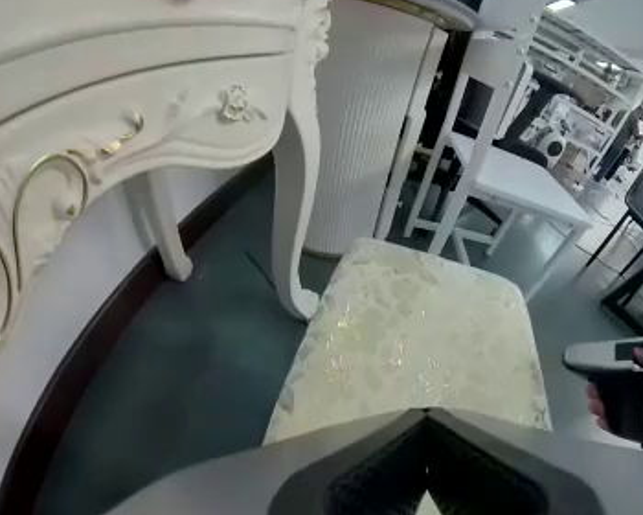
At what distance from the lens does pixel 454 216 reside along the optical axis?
0.595 m

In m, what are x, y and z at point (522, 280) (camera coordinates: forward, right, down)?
(0.938, 0.816, 0.087)

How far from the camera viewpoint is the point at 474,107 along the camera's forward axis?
80.0 cm

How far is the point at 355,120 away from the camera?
62.9 cm

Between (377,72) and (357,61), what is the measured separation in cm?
5.0

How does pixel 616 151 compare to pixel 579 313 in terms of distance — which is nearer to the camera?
pixel 579 313

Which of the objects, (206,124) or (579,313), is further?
(579,313)

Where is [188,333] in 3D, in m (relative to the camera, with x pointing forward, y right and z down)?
(0.715, -0.345, 0.184)

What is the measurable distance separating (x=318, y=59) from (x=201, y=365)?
659 millimetres

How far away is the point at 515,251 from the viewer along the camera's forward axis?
42.50 inches

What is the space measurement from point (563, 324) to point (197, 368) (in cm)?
122.5

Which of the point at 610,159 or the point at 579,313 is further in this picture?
the point at 610,159

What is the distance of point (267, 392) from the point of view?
0.618m

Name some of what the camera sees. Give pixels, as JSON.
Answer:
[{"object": "stool", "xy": [417, 344]}]

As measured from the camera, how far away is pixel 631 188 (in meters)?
0.810

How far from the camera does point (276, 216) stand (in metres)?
0.540

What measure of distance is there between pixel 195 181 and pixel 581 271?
5.785ft

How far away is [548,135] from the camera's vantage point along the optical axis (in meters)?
2.061
